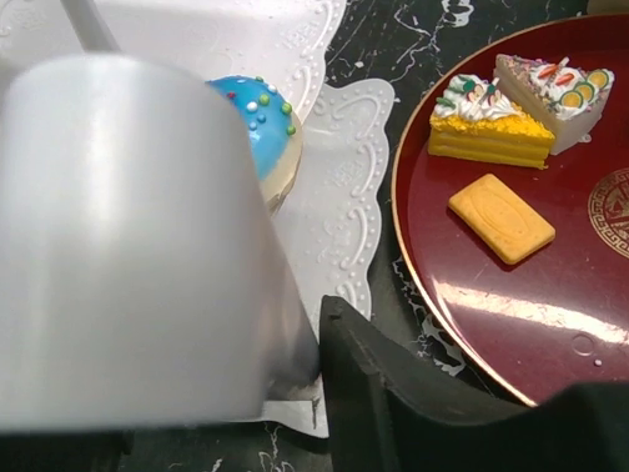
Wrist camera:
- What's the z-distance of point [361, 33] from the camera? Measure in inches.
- Around 17.7 in.
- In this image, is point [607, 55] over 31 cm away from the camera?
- yes
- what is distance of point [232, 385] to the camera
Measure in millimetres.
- Close to 65 mm.
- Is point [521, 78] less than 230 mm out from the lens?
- no
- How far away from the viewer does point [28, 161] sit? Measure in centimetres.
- The depth is 5.7 cm.
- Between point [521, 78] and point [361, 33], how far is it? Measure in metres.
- Around 0.145 m.
